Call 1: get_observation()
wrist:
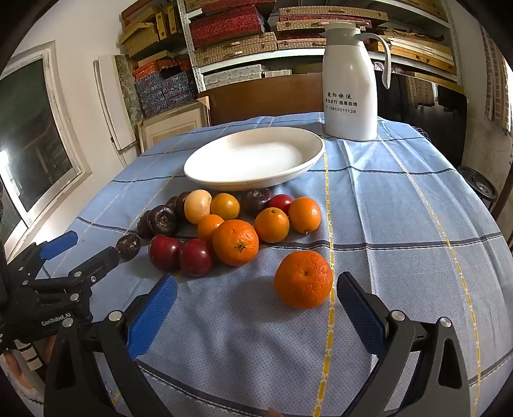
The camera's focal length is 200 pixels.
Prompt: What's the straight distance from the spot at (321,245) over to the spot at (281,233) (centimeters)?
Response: A string stretched from the spot at (321,245) to the spot at (281,233) would measure 4.3 cm.

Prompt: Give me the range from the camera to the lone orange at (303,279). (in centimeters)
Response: From the lens, the lone orange at (303,279) is about 13.3 cm away.

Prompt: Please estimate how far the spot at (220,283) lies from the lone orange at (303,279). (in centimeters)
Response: The spot at (220,283) and the lone orange at (303,279) sit about 8.9 cm from each other.

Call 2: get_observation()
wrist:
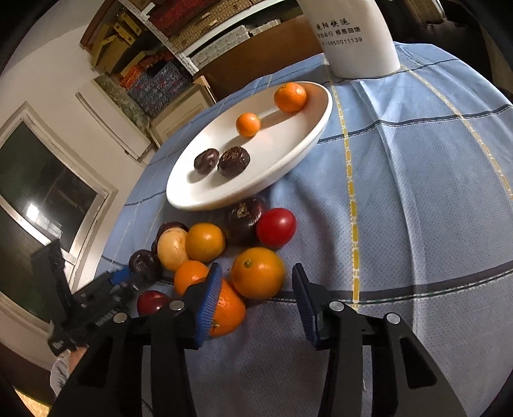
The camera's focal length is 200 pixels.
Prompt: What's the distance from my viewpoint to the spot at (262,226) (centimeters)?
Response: Measured from the camera, the spot at (262,226) is 14.8 cm away.

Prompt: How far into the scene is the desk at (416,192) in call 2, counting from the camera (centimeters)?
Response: The estimated depth of the desk at (416,192) in call 2 from the camera is 11.2 cm.

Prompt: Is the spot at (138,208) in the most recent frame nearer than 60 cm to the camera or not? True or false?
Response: true

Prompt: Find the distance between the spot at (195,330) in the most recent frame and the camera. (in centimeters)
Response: The image puts the spot at (195,330) in the most recent frame at a depth of 6.6 cm.

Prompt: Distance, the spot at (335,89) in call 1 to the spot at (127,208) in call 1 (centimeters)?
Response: The distance separating the spot at (335,89) in call 1 and the spot at (127,208) in call 1 is roughly 51.2 cm.

